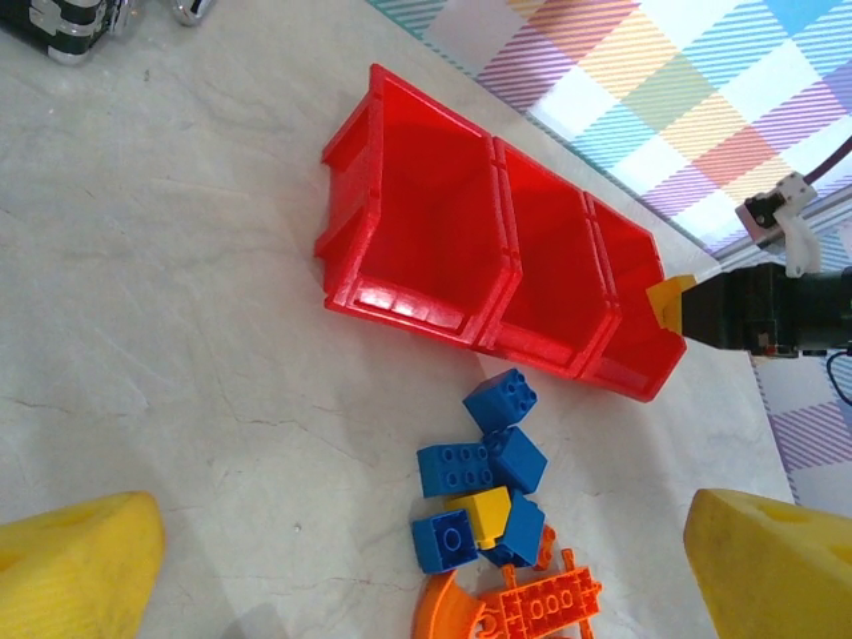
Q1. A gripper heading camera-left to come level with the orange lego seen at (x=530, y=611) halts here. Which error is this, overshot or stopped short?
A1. Overshot

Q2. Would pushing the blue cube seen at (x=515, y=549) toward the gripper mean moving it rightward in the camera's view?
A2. No

